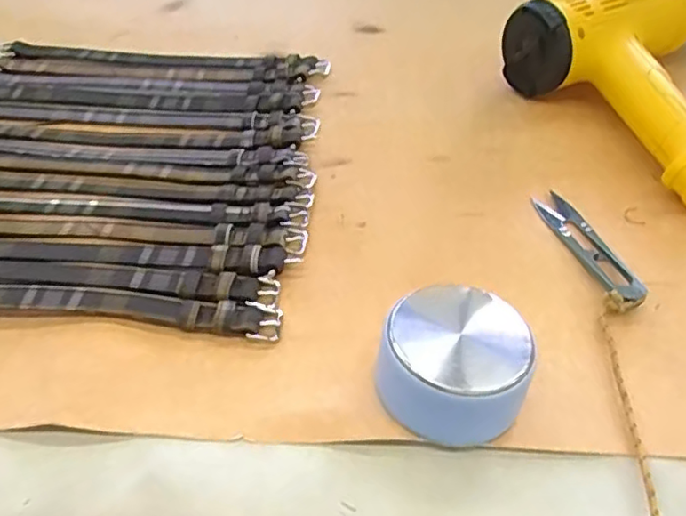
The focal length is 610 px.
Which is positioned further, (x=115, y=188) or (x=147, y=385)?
(x=115, y=188)

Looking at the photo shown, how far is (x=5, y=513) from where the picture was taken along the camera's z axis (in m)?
0.27

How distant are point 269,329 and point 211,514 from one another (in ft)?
0.34

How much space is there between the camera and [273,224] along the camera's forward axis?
1.272ft

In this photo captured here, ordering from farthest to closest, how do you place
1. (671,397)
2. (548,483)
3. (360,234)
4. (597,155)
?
(597,155)
(360,234)
(671,397)
(548,483)

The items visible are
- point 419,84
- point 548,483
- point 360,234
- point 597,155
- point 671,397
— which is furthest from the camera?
point 419,84

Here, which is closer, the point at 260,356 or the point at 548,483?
the point at 548,483

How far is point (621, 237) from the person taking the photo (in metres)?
0.38

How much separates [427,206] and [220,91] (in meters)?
0.21

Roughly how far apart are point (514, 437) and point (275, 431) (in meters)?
0.12

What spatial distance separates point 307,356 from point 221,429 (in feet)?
0.19

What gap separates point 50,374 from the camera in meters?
0.32

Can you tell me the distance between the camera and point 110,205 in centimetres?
40.7

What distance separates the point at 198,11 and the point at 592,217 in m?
0.45

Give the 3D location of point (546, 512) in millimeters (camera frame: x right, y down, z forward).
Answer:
(90, 112, 269)

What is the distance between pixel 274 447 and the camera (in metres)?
0.29

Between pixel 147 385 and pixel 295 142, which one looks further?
pixel 295 142

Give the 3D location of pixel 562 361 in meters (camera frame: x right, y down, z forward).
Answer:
(0.117, 0.055, 0.323)

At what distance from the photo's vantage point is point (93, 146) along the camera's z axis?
45.7 cm

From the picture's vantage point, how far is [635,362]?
1.043ft

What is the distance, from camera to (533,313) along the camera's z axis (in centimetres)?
34.4

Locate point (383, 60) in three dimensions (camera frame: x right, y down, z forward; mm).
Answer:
(35, -172, 534)

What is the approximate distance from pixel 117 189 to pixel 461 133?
251 millimetres
